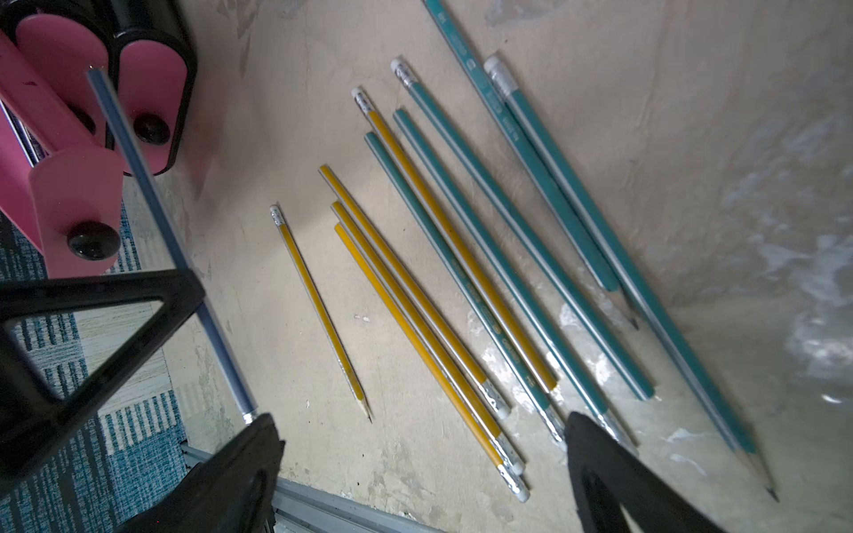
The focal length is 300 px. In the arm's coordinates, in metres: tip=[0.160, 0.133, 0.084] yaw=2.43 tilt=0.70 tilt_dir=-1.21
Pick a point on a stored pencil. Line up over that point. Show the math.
Stored pencil: pixel (428, 309)
Spot straight below the gripper: (504, 356)
Error right in the picture ~ -0.046 m
Error up in the picture ~ 0.014 m
Picture right, in the arm's axes = (cos(yaw), sin(yaw)) = (cos(2.43), sin(2.43)) = (-0.757, 0.653)
Picture up, in the arm's axes = (-sin(yaw), cos(yaw)) = (-0.653, -0.757)
Move = error right * picture right + error up * picture up = -0.046 * (-0.757, 0.653) + 0.014 * (-0.653, -0.757) = (0.026, -0.041) m
Target = tip + move = (0.160, 0.133) + (0.026, -0.041) = (0.186, 0.092) m
Distance to move = sqrt(0.026**2 + (-0.041)**2) = 0.049 m
Lined up before moving (within 0.02 m)? 0.049 >= 0.02, so no
